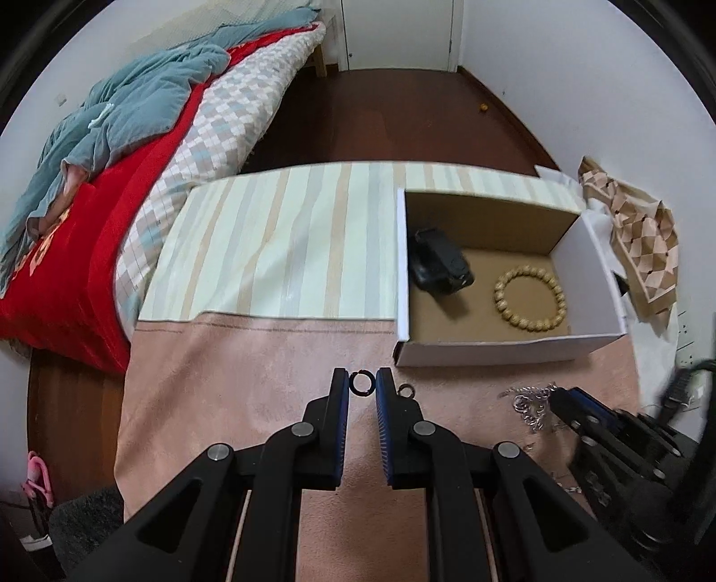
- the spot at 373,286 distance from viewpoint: 0.240 m
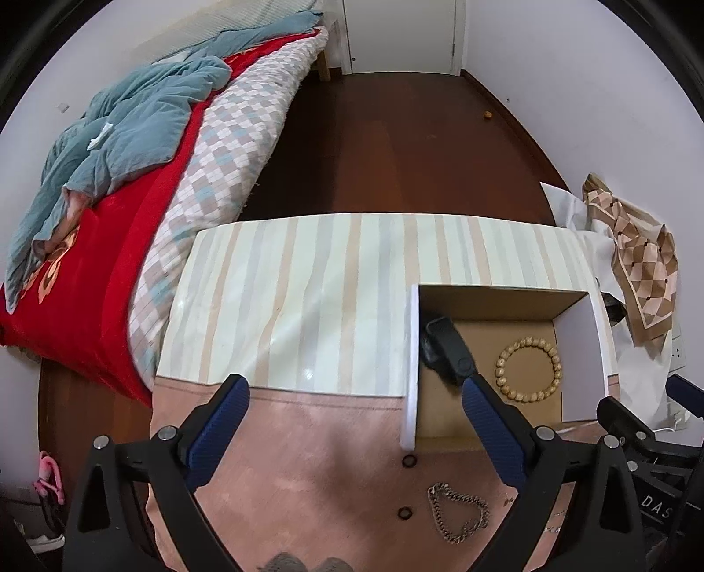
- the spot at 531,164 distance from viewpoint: 0.978 m
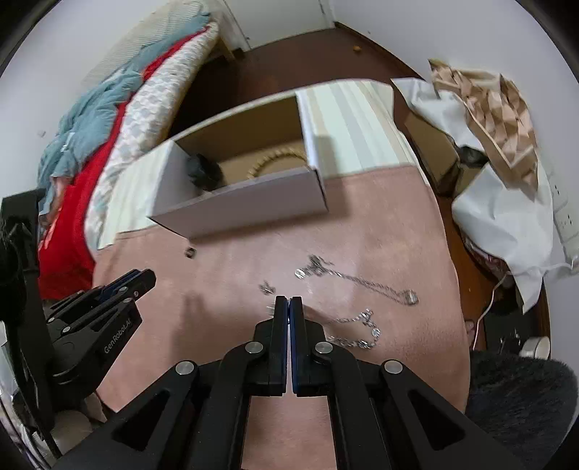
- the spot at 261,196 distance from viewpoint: 0.189 m
